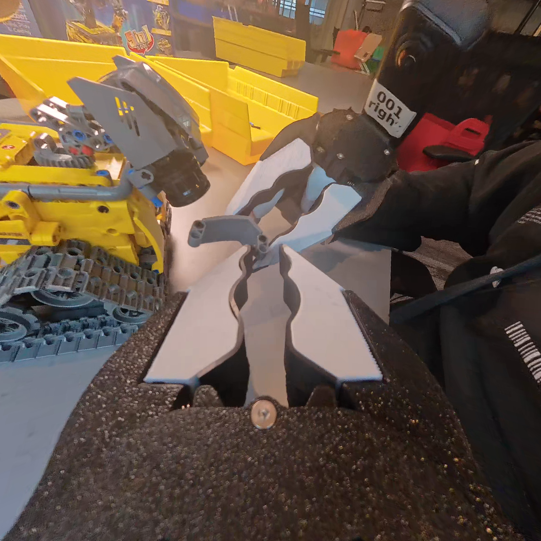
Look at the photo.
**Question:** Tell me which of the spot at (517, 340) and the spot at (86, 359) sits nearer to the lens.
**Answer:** the spot at (517, 340)

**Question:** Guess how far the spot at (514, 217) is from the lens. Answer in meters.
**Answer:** 0.228 m

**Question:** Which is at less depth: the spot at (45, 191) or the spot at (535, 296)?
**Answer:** the spot at (45, 191)

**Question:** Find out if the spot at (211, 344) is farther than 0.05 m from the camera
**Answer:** yes

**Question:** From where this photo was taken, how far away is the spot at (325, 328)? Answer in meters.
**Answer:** 0.079 m

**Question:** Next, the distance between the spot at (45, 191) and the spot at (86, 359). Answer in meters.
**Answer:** 0.121 m

